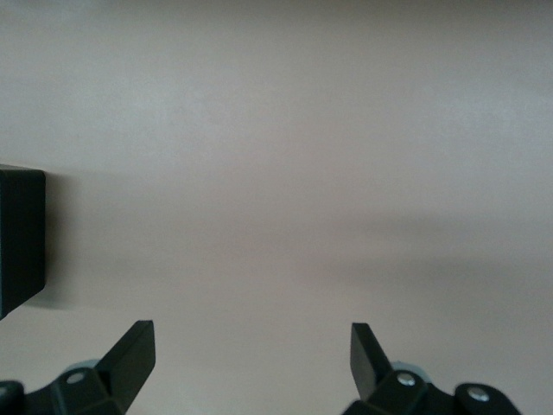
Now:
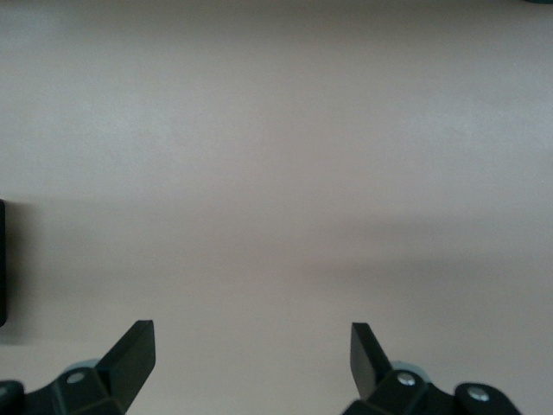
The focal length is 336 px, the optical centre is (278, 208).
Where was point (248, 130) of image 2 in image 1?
[281, 109]
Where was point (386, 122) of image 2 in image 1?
[422, 106]
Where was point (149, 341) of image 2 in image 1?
on the gripper
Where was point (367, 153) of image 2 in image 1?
[401, 137]
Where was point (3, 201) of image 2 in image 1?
[44, 173]
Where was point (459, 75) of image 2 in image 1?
[502, 59]
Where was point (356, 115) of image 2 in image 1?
[391, 98]
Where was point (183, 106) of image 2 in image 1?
[218, 84]
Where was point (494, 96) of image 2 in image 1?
[539, 81]
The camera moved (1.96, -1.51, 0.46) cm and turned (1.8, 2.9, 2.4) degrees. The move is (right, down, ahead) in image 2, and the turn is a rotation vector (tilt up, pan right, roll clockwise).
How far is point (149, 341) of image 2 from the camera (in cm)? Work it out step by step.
Match in image 1: it moves with the camera, so can't triangulate
Depth ≈ 14.5 cm
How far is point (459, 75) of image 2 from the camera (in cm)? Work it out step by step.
Match in image 1: (502, 59)
Lens distortion: small
Without the rotation = (502, 59) rotated by (-1.8, -2.9, -2.4) degrees = (470, 67)
Shift in x = 470 - 459 = 11 px
Pixels from centre = 470 - 278 = 192 px
Depth = (focal length · move right - pixels from centre · move ahead) / shift = (336 · 1.96 - 192 · 0.46) / 11 = (658.56 - 88.32) / 11 = 570.24 / 11 = 51.8 cm
